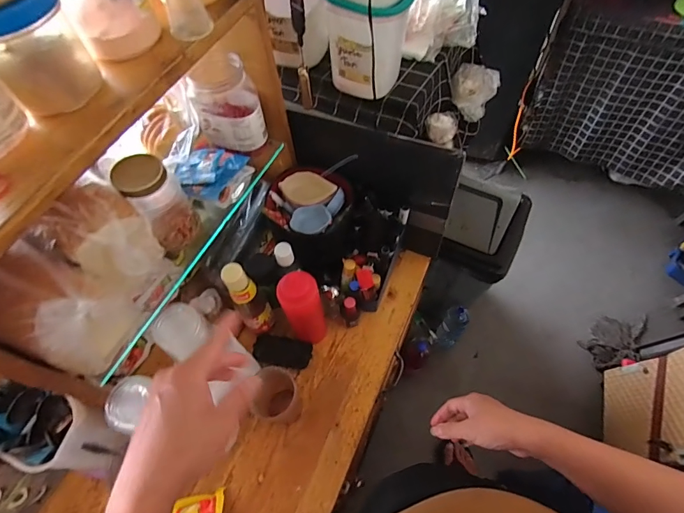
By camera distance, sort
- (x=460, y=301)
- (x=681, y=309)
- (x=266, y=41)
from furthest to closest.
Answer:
(x=681, y=309) → (x=460, y=301) → (x=266, y=41)

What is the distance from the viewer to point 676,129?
62.52 inches

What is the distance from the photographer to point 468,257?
1149 mm

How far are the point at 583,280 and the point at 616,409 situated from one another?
594 millimetres

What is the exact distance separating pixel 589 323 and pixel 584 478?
142.4cm

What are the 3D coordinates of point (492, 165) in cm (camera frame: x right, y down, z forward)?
(77.7, -47.0, 199.3)

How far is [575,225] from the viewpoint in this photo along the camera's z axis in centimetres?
177.6

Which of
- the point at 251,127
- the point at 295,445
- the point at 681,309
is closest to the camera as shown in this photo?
the point at 251,127

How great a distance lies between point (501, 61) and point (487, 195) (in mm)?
885

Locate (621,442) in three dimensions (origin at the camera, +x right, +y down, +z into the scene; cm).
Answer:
(87.6, 58.2, 120.7)

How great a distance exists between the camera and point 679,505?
0.358 meters

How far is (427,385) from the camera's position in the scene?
1.528 meters

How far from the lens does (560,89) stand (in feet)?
5.443

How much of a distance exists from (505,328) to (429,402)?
0.545 meters

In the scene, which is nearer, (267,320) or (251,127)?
(251,127)

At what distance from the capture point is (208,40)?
0.431 metres

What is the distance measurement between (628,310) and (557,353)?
13.38 inches

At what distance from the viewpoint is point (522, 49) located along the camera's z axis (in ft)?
5.247

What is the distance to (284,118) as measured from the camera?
65.0 centimetres

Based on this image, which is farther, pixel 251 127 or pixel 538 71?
pixel 538 71

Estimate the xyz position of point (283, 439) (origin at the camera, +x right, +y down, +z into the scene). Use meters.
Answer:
(-0.101, 0.318, 0.668)

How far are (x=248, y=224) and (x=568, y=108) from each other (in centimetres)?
165.7
